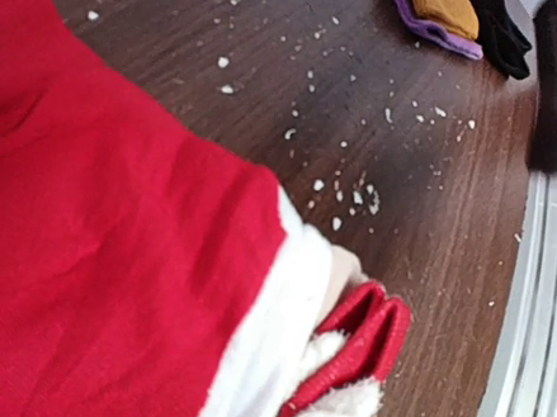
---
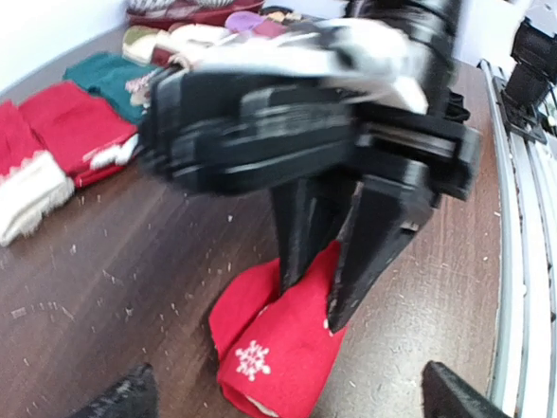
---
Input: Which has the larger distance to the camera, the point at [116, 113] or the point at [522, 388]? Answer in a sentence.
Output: From the camera's viewpoint, the farther of the point at [116, 113] and the point at [522, 388] is the point at [116, 113].
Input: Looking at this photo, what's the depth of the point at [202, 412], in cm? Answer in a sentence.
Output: The estimated depth of the point at [202, 412] from the camera is 14 centimeters.
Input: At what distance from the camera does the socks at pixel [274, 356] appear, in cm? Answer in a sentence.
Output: The socks at pixel [274, 356] sit 12 centimeters from the camera.
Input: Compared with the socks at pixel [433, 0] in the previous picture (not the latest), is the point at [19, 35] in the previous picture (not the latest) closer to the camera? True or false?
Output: True.
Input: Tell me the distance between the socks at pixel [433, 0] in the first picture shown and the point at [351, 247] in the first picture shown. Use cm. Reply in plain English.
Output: Straight-line distance, the socks at pixel [433, 0] in the first picture shown to the point at [351, 247] in the first picture shown: 16 centimeters.
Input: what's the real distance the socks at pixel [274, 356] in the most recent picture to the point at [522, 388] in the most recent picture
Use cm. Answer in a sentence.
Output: The Euclidean distance from the socks at pixel [274, 356] in the most recent picture to the point at [522, 388] in the most recent picture measures 17 centimeters.
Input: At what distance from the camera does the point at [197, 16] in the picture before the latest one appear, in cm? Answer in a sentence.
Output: In camera coordinates, the point at [197, 16] in the picture before the latest one has a depth of 12 centimeters.
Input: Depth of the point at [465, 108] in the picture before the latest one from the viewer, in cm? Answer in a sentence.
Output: Relative to the camera, the point at [465, 108] in the picture before the latest one sits at a depth of 22 centimeters.
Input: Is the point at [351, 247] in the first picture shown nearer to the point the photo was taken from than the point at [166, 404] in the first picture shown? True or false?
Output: False.
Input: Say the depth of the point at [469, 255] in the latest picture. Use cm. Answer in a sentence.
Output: The range from the camera to the point at [469, 255] in the latest picture is 21 centimeters.
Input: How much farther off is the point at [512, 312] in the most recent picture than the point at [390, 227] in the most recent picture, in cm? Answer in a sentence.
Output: Taking the point at [390, 227] in the most recent picture as the reference, the point at [512, 312] in the most recent picture is farther away by 6 centimeters.
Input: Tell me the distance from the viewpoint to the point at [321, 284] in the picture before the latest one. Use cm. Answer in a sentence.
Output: In camera coordinates, the point at [321, 284] in the picture before the latest one has a depth of 9 centimeters.
